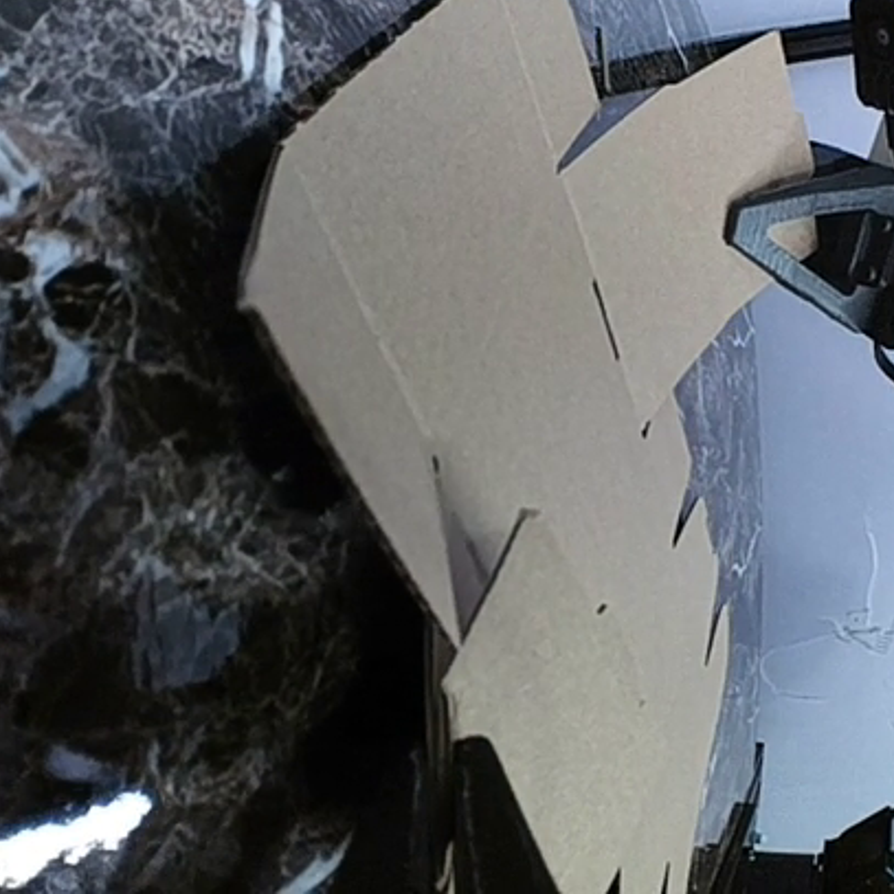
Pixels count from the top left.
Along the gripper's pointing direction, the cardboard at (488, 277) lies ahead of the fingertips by 7.9 centimeters.
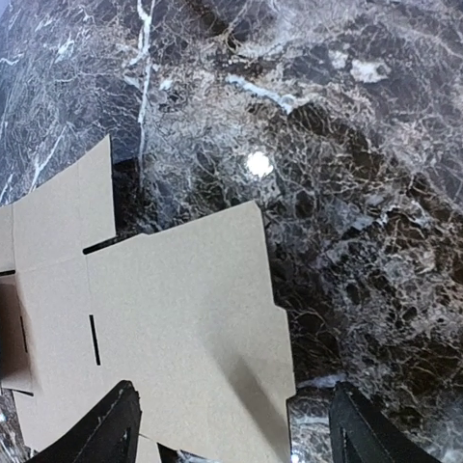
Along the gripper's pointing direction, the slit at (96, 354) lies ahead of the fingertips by 6.5 centimeters.
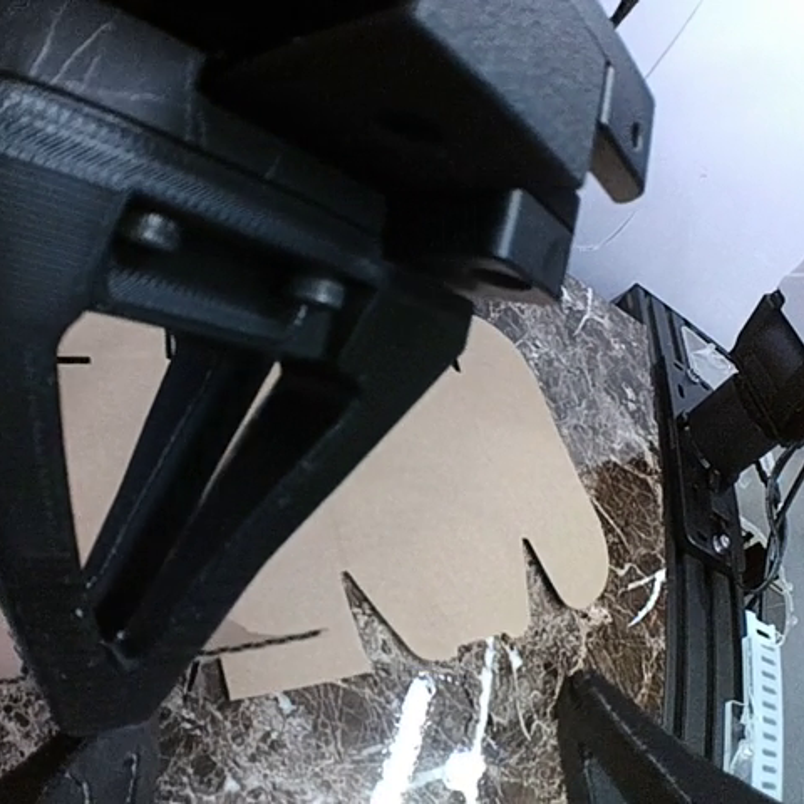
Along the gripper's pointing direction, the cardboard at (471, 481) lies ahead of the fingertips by 18.3 centimeters.
